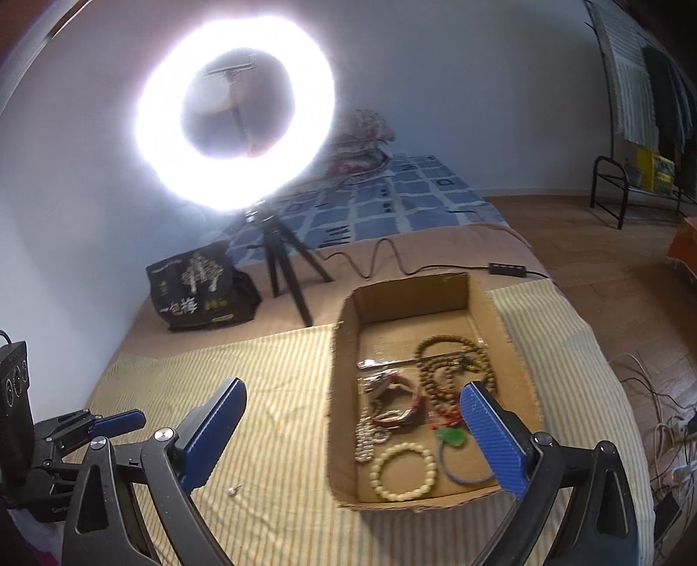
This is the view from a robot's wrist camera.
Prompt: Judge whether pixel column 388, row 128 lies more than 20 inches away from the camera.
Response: yes

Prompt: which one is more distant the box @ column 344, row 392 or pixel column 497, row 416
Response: the box @ column 344, row 392

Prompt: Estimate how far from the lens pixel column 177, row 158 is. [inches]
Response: 10.6 inches

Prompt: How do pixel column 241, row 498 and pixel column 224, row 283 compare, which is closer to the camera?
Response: pixel column 241, row 498

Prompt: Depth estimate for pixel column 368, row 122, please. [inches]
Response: 34.6 inches

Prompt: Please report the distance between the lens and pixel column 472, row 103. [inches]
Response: 43.7 inches

